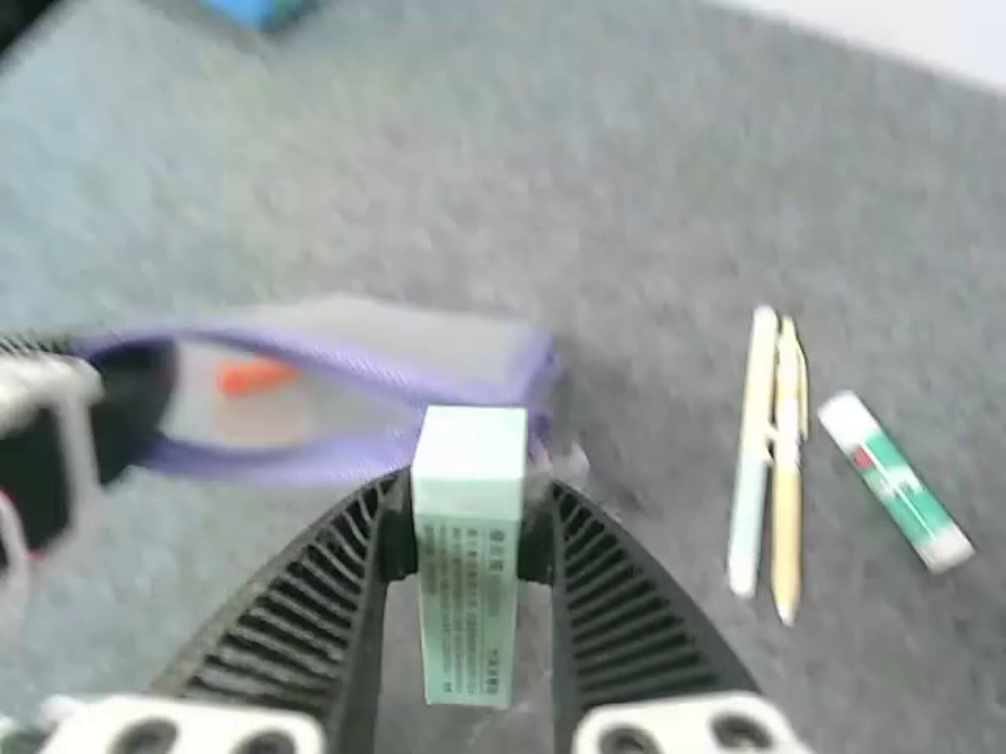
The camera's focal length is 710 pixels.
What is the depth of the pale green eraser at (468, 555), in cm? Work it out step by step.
Real size: about 1.8 cm
Opposite edges: (416, 552), (517, 558)
Size in pixels = sqrt((517 - 416)^2 + (558 - 552)^2) = 101 px
Distance from the camera = focal length * real size / size in pixels = 710 * 1.8 / 101 = 12.7 cm
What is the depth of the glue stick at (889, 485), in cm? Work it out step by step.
Real size: about 1.9 cm
Opposite edges: (876, 495), (913, 468)
Size in pixels = sqrt((913 - 876)^2 + (495 - 468)^2) = 46 px
Distance from the camera = focal length * real size / size in pixels = 710 * 1.9 / 46 = 29.3 cm
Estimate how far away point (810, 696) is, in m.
0.297
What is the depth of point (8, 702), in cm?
34.8
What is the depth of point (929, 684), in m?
0.292
